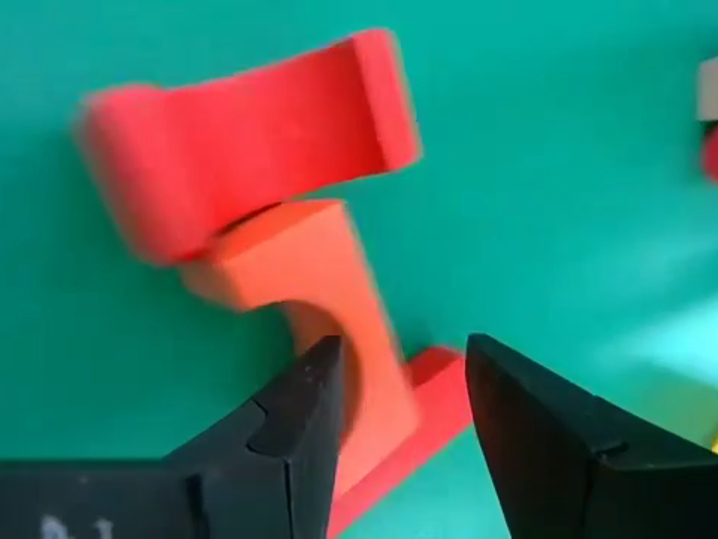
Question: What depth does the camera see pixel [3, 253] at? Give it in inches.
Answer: 3.7 in

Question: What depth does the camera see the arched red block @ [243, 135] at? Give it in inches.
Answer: 3.8 in

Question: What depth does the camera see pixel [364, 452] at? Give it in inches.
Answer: 4.5 in

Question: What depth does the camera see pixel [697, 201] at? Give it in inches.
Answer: 10.3 in

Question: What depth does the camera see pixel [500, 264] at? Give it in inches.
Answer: 6.9 in

